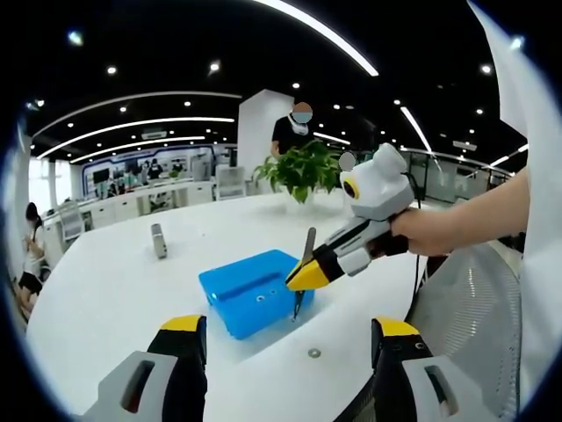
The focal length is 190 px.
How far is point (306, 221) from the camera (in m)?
0.74
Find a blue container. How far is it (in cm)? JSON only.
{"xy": [247, 290], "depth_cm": 31.5}
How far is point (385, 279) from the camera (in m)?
0.36
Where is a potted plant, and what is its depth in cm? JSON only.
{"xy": [305, 169], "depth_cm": 71.6}
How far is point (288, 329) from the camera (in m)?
0.24
